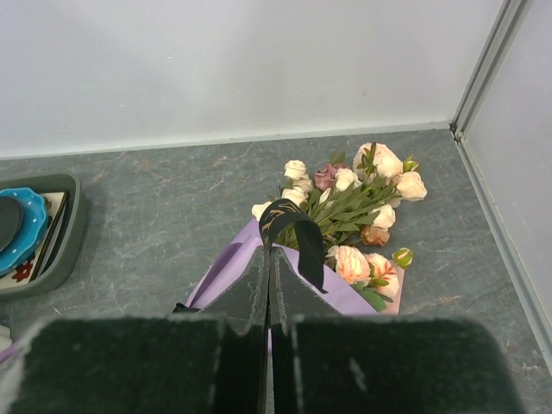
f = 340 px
As far as I can tell, the point at (168,116) is 73.1 cm from the camera.
The distance between the lens and the point at (93,176) is 74.4 cm.
Between the point at (431,242) and the point at (260,382), the greater distance from the camera belongs to the point at (431,242).
The point at (530,340) appears at a camera distance of 47.0 cm.
The point at (286,133) is at a depth of 75.8 cm.
The distance from the point at (168,116) to the point at (245,134) is 17.1 cm.
The z-distance from the camera to the point at (245,134) is 76.5 cm.
